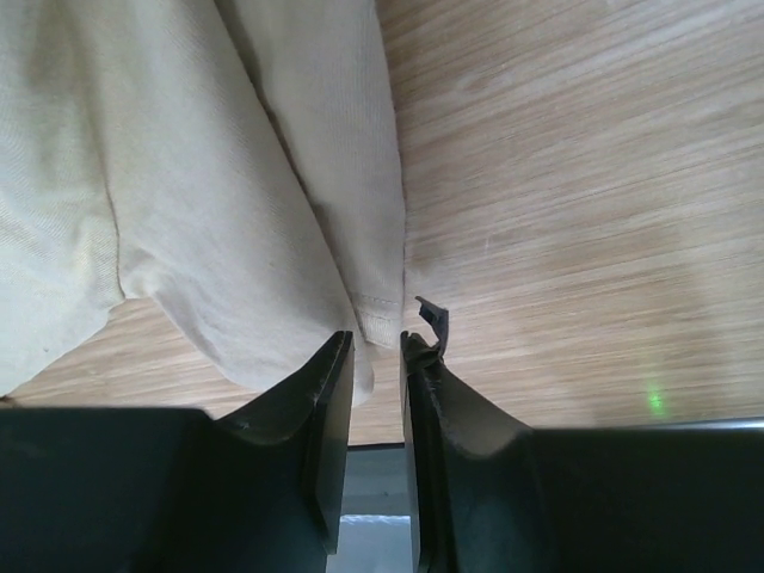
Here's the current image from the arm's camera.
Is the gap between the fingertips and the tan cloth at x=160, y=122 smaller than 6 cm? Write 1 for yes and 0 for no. 0
